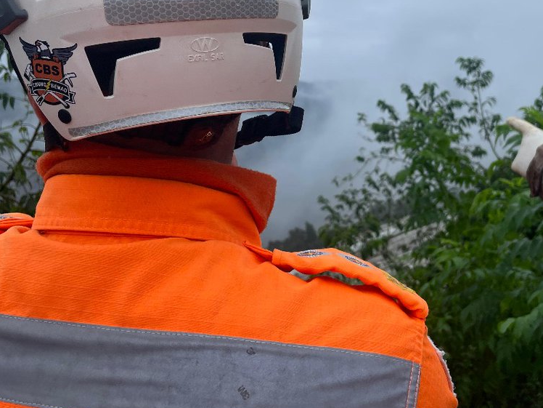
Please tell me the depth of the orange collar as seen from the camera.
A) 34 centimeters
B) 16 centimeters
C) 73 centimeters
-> C
